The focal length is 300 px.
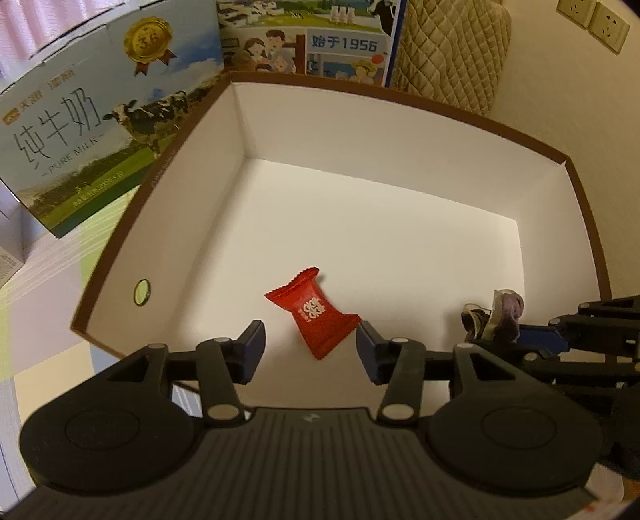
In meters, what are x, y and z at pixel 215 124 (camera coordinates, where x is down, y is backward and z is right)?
(-0.115, -0.236, -0.086)

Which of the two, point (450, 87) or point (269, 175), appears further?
point (450, 87)

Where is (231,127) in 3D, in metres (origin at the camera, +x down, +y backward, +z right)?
(-0.127, -0.270, -0.080)

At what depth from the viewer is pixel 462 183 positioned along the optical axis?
28.5 cm

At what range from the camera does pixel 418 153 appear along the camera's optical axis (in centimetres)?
26.8

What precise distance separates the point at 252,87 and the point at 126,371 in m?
0.255

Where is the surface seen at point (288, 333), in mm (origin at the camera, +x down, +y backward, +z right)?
(65, -244, -20)

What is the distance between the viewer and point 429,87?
0.466 metres

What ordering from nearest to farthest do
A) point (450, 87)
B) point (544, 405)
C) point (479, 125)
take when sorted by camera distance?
point (544, 405) < point (479, 125) < point (450, 87)

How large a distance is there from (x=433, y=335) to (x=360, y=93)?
0.221 meters

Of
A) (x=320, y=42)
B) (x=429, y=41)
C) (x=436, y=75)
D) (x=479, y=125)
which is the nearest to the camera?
(x=479, y=125)

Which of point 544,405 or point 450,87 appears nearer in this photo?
point 544,405

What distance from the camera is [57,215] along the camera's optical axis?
25.4cm

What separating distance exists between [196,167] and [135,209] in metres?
0.078

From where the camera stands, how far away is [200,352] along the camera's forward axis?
91 millimetres

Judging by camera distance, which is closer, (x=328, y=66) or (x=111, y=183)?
(x=111, y=183)

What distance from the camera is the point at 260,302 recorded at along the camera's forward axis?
0.256 m

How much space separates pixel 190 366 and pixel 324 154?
26.3 centimetres

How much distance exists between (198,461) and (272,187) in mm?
294

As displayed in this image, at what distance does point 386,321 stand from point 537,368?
0.152 m

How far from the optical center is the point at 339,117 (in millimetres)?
256

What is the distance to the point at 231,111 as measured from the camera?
0.258 metres

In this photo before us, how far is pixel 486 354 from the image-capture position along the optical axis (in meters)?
0.083
